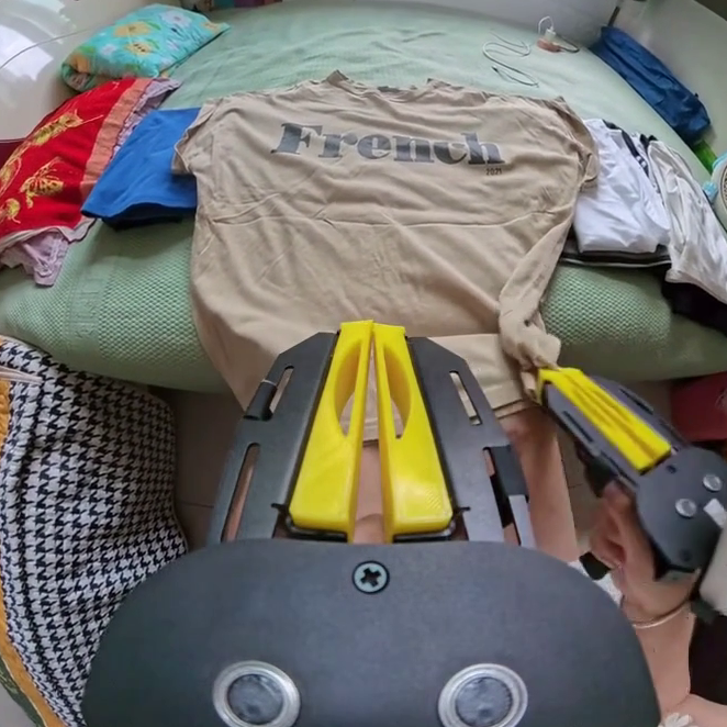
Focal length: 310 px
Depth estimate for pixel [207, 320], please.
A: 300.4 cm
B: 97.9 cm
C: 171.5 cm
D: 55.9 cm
D
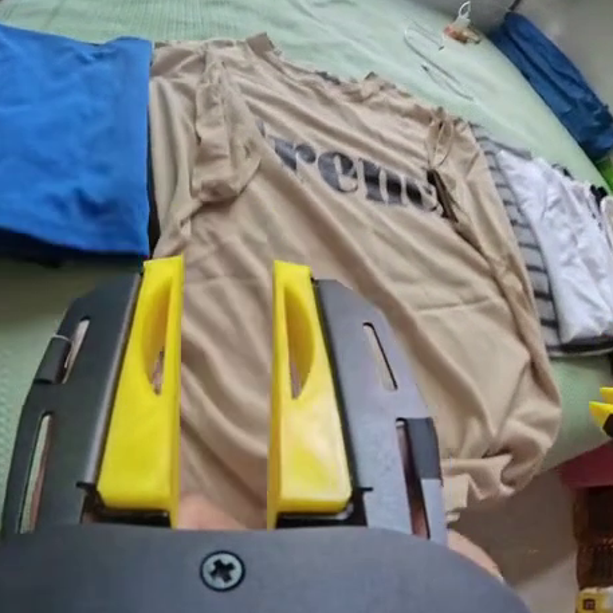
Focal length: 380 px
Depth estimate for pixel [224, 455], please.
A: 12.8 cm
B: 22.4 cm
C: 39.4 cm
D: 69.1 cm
C
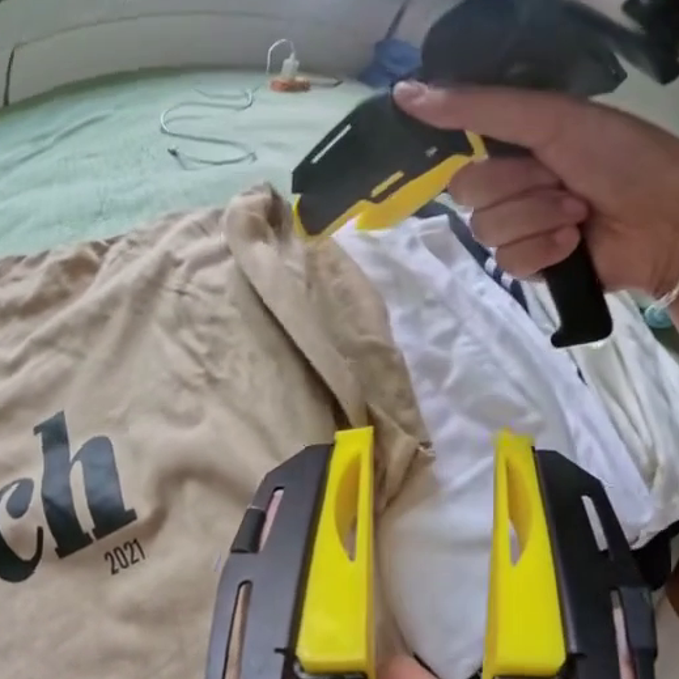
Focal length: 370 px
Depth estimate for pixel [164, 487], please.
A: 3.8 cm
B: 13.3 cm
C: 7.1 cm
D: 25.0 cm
D
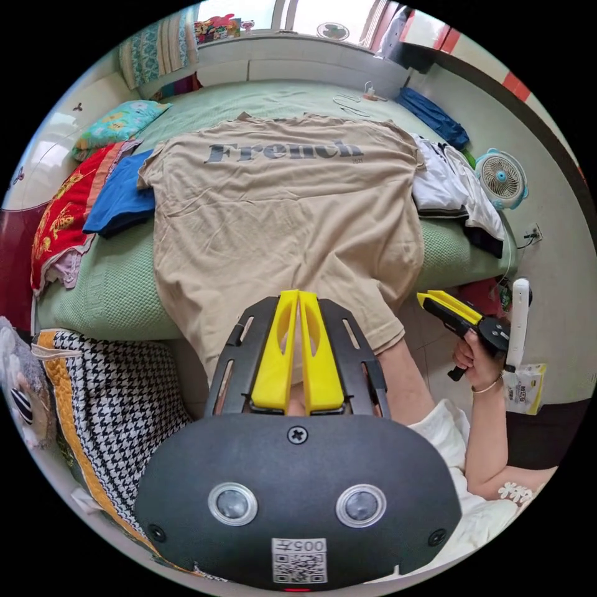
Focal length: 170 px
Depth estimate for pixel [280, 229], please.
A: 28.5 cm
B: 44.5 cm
B
